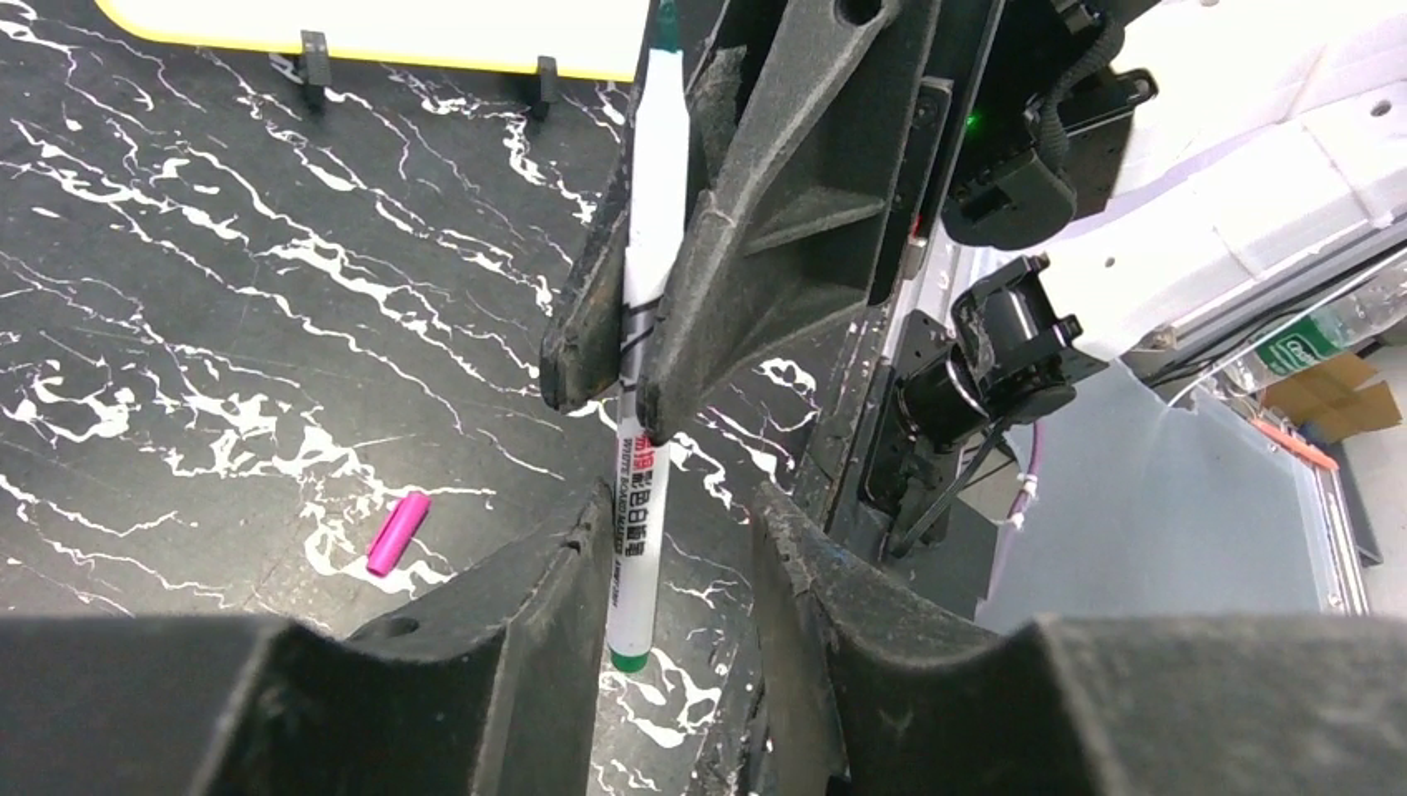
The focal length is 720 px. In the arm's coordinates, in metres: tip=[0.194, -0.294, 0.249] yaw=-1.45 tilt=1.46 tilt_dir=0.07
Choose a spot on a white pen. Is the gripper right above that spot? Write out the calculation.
White pen: pixel (651, 216)
Where the gripper would land: (462, 689)
Offset right in the picture ≈ -0.029 m, after correcting for the viewing angle (in raw pixels, the point is right of the landing spot)
Offset up in the picture ≈ 0.021 m
Picture right, in the arm's axes = (cos(yaw), sin(yaw)) = (cos(-1.45), sin(-1.45)) = (0.121, -0.993)
Picture up, in the arm's axes = (-sin(yaw), cos(yaw)) = (0.993, 0.121)
Move = offset right × picture right + offset up × picture up = -0.029 × (0.121, -0.993) + 0.021 × (0.993, 0.121) = (0.017, 0.031) m
Goal = tip + move = (0.194, -0.294) + (0.017, 0.031) = (0.211, -0.263) m
Length of the move = √(0.017² + 0.031²) = 0.035 m
Lined up (within 0.02 m)? 0.035 ≥ 0.02, so no
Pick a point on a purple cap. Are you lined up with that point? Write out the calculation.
Purple cap: pixel (397, 534)
Where the gripper would land: (462, 689)
Offset right in the picture ≈ -0.043 m
Offset up in the picture ≈ 0.064 m
Picture right, in the arm's axes = (cos(yaw), sin(yaw)) = (cos(-1.45), sin(-1.45)) = (0.121, -0.993)
Picture up, in the arm's axes = (-sin(yaw), cos(yaw)) = (0.993, 0.121)
Move = offset right × picture right + offset up × picture up = -0.043 × (0.121, -0.993) + 0.064 × (0.993, 0.121) = (0.058, 0.050) m
Goal = tip + move = (0.194, -0.294) + (0.058, 0.050) = (0.252, -0.244) m
Length of the move = √(0.058² + 0.050²) = 0.077 m
Lined up (within 0.02 m)? 0.077 ≥ 0.02, so no
